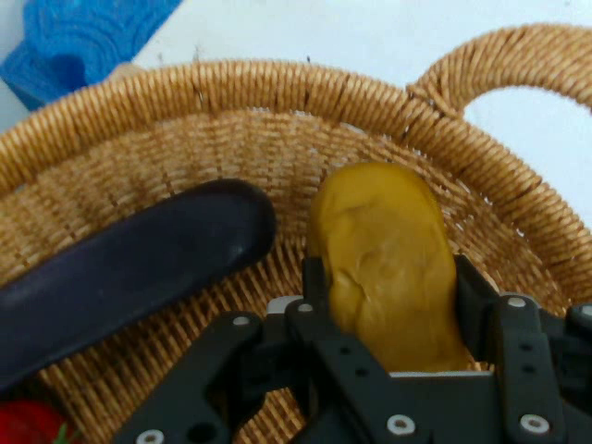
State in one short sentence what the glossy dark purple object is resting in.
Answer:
The glossy dark purple object is resting in a woven basket.
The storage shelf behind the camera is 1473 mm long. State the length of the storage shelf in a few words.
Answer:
1473 mm
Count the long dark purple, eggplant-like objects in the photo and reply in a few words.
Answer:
Just one
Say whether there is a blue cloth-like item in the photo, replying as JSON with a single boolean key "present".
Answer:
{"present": true}
Next: depth of the wicker basket at pixel 278,121 minus depth of the spot at 418,190. Roughly is fine.
Answer:
Approximately 31 millimeters.
i need the depth for the spot at 410,299
Roughly is fine.
Answer:
Approximately 166 millimeters.
